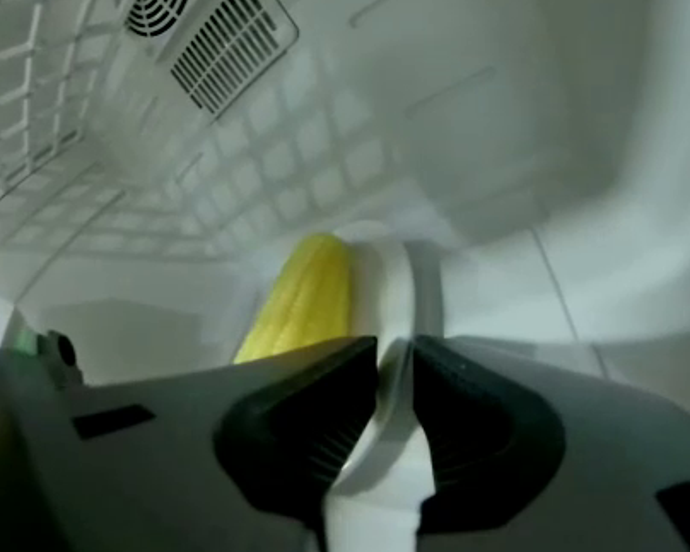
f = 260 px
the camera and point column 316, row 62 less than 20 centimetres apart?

Yes.

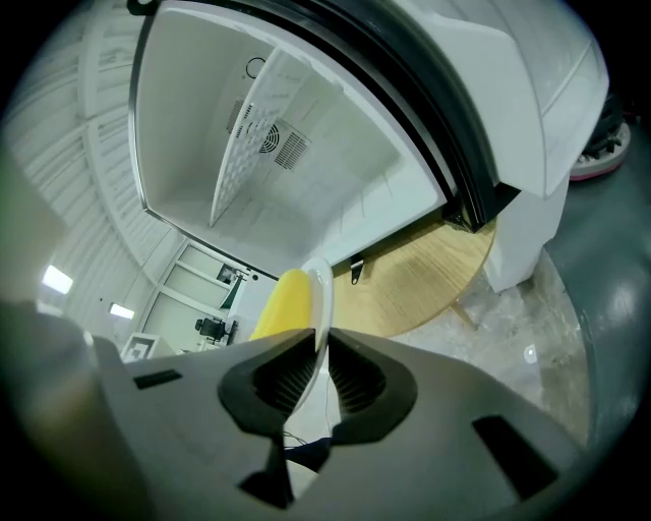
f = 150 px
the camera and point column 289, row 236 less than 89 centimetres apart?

Yes.

